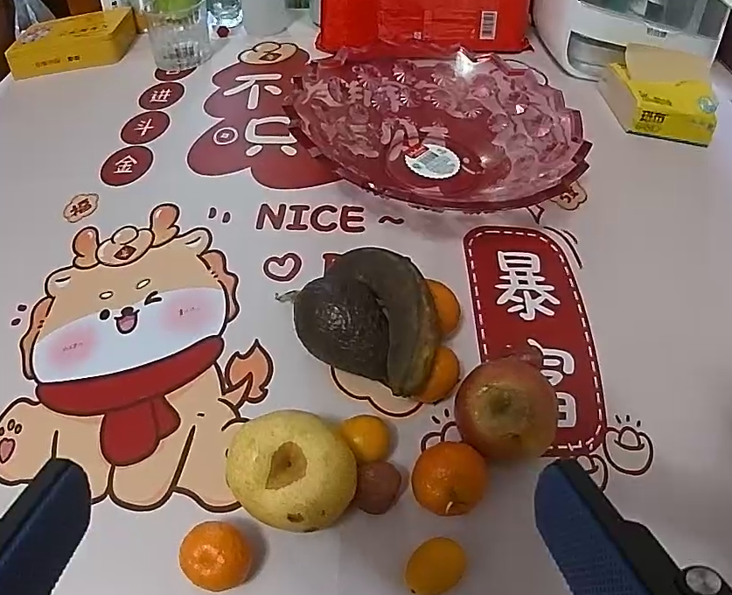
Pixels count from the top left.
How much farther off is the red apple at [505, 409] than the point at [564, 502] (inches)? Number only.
8.1
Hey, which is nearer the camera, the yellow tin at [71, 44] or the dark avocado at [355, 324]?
dark avocado
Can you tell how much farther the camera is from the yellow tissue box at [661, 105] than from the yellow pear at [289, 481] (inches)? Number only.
11.1
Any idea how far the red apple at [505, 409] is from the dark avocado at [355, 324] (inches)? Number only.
4.2
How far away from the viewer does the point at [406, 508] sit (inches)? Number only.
12.3
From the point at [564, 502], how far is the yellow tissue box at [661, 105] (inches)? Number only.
24.2
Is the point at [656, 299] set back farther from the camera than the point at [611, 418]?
Yep
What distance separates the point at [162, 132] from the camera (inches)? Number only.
20.8
